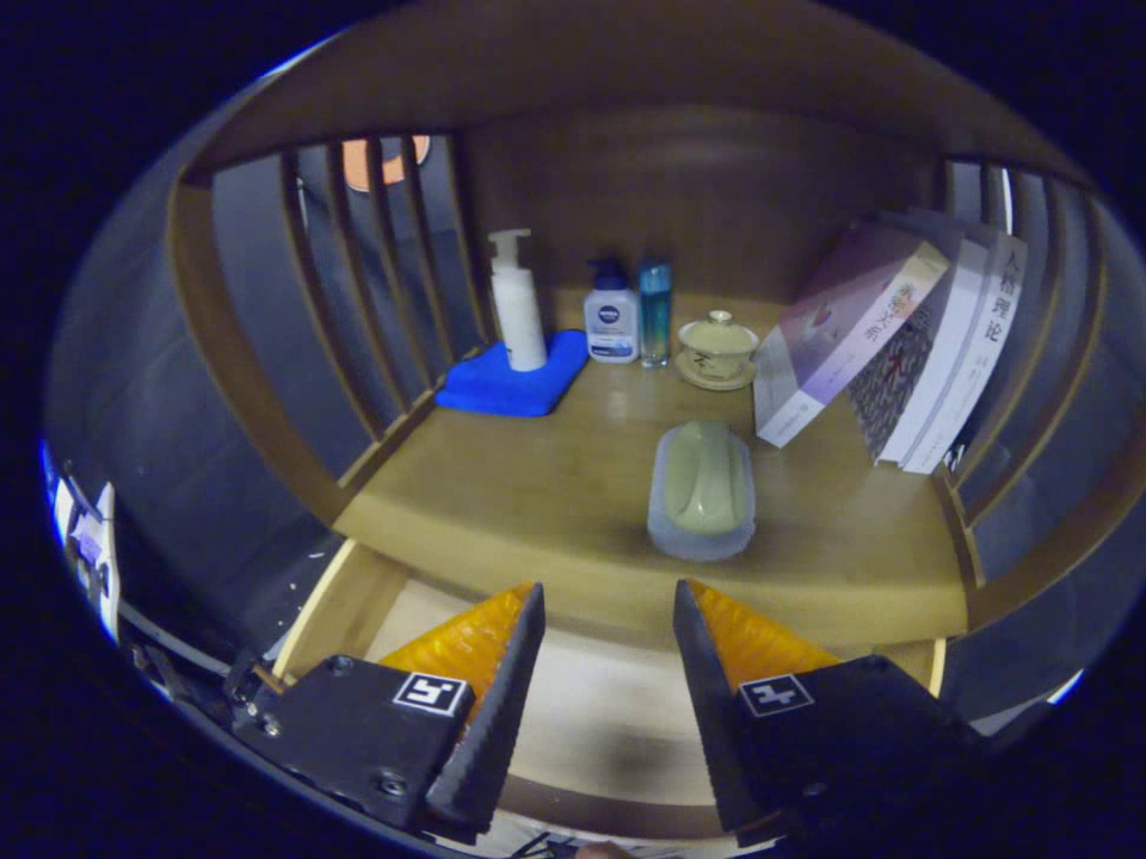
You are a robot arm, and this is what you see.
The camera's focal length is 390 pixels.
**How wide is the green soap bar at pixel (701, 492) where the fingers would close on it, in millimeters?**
53 millimeters

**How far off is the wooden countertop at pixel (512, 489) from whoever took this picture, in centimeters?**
30.0 centimeters

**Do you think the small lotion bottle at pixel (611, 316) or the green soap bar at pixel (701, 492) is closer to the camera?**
the green soap bar

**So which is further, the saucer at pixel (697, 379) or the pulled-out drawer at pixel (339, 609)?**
the saucer

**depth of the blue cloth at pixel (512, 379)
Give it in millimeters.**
387 millimeters

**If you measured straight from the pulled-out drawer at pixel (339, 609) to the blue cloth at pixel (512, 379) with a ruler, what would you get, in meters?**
0.321 meters

